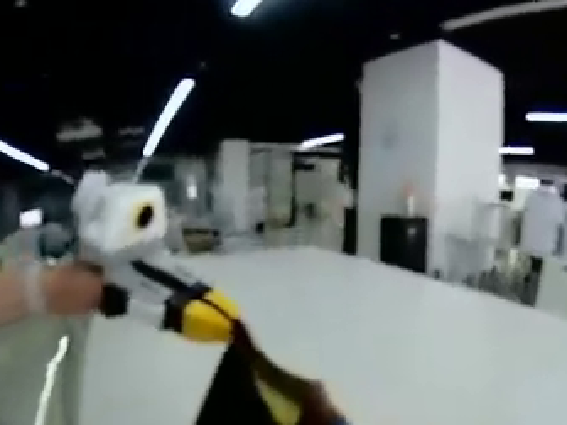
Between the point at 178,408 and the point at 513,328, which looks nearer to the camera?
the point at 178,408

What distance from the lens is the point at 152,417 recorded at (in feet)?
1.55

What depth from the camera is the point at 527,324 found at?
0.74 m

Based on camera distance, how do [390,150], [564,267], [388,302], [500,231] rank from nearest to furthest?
[388,302] < [564,267] < [500,231] < [390,150]

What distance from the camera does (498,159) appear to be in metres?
2.91

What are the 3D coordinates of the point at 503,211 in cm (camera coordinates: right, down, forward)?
(157.3, -7.7, 223.6)

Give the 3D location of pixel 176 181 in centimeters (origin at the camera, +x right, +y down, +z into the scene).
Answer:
(-180.9, -58.7, 582.5)

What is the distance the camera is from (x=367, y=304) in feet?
3.17

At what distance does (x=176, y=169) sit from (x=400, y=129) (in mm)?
4030

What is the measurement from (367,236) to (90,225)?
10.098ft

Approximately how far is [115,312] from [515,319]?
3.082 ft

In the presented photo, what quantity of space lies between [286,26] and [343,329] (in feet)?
10.03

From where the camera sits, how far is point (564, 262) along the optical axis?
1722 mm

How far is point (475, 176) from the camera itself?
9.118 ft

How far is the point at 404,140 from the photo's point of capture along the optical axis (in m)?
2.88

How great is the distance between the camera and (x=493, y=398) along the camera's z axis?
1.466 ft

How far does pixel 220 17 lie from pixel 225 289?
8.771 ft

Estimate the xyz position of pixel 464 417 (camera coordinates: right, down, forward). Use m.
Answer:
(0.267, 0.302, 0.414)

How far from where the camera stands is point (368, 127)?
3.23 metres

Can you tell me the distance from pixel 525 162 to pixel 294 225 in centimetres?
430.5

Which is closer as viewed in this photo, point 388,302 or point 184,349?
point 184,349

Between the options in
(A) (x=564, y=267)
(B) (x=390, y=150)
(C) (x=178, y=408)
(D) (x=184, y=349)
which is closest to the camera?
(C) (x=178, y=408)

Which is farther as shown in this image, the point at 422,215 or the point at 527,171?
the point at 527,171
